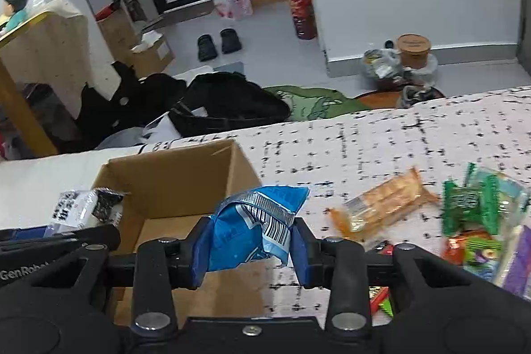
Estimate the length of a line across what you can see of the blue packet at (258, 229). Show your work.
Actual size ≈ 2.9 cm
Opposite edges: (258, 188), (258, 259)
Apparent size = 259 - 188 = 71 px
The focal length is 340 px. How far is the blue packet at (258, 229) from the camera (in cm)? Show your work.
Depth = focal length * actual size / apparent size = 340 * 2.9 / 71 = 13.9 cm
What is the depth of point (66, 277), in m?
0.07
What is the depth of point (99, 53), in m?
0.92
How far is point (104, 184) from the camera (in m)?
0.33
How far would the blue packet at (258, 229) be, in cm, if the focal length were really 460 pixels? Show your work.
Depth = focal length * actual size / apparent size = 460 * 2.9 / 71 = 18.8 cm
